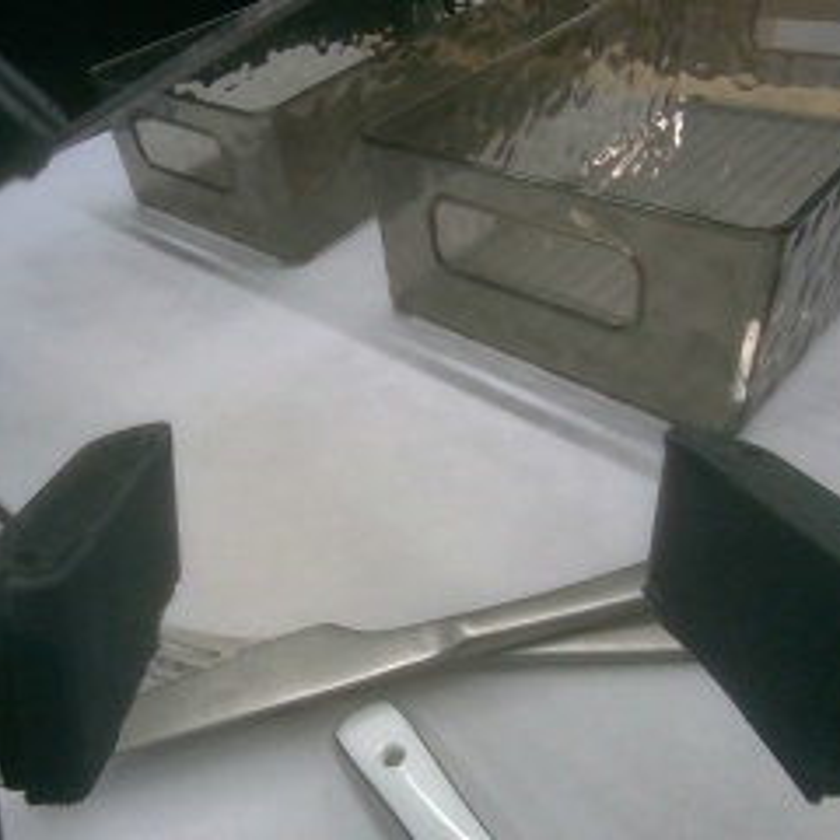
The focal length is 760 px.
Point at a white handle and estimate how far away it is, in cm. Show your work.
Pixel: (386, 747)
Edge pixels: (387, 800), (435, 765)
Apparent size = √((435 - 387)² + (800 - 765)²) = 59 px
Actual size ≈ 1.3 cm
Distance from the camera = focal length × actual size / apparent size = 760 × 1.3 / 59 = 16.7 cm
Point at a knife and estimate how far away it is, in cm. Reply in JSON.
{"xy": [323, 659], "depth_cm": 19.3}
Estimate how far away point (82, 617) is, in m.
0.069
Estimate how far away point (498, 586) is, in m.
0.218
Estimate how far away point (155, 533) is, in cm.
8.9
